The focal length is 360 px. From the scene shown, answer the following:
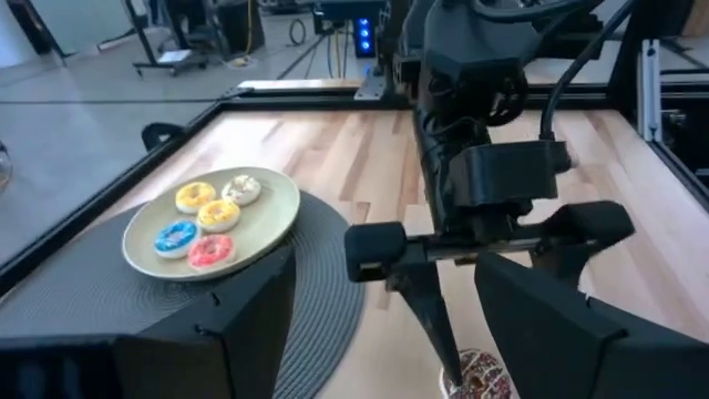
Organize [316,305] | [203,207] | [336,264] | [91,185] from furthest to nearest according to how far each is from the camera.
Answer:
[91,185] > [203,207] > [336,264] > [316,305]

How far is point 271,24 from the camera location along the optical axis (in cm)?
434.0

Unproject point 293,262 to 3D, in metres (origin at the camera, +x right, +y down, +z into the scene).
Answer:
(-0.018, 0.016, 0.098)

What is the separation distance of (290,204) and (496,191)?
0.283m

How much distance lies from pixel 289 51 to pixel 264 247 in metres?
3.956

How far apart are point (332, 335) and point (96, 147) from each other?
285.4 centimetres

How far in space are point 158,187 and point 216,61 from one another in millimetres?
3929

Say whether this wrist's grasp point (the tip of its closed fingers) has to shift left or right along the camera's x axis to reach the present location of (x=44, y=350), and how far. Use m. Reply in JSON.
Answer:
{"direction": "left", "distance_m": 0.040}

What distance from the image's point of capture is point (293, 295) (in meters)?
0.101

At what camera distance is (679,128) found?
0.584 meters

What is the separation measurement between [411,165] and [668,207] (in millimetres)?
297

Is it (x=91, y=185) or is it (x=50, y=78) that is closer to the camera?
(x=91, y=185)

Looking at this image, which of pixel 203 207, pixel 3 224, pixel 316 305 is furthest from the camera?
pixel 3 224

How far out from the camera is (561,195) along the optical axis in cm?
42.5

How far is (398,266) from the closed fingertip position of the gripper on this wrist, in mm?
113

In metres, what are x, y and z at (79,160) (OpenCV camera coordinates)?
(-1.843, -0.287, 2.350)

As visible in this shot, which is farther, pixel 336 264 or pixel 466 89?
pixel 336 264

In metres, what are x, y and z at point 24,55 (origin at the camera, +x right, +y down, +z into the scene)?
(-3.872, -1.718, 4.142)

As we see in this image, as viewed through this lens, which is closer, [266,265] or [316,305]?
[266,265]

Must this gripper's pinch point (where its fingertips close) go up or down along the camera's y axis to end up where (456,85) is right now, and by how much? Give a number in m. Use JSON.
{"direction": "up", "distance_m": 0.090}

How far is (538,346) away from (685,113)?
718 millimetres

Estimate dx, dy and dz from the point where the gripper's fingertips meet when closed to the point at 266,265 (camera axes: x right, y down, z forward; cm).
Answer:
(-3.3, -0.4, -2.0)

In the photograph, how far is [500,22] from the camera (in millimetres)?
205

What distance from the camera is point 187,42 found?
152.18 inches

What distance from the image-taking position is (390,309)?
1.043 ft

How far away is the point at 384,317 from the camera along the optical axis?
1.023 feet

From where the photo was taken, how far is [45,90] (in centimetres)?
365.2
